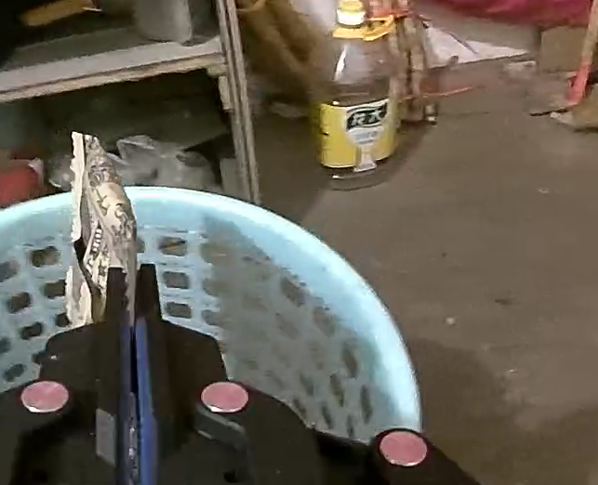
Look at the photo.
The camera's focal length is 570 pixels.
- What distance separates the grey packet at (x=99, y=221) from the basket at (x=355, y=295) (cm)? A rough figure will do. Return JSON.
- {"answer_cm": 13}
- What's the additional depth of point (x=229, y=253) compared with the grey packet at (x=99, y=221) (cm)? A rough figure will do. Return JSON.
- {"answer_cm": 15}
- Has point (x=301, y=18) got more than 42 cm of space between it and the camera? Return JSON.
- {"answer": true}
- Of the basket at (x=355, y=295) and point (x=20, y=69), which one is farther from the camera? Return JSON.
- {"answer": "point (x=20, y=69)"}
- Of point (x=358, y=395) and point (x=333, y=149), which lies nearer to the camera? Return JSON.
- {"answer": "point (x=358, y=395)"}
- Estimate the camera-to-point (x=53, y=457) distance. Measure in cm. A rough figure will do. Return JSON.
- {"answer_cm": 7}
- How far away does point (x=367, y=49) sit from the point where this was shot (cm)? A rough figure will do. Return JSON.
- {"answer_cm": 94}
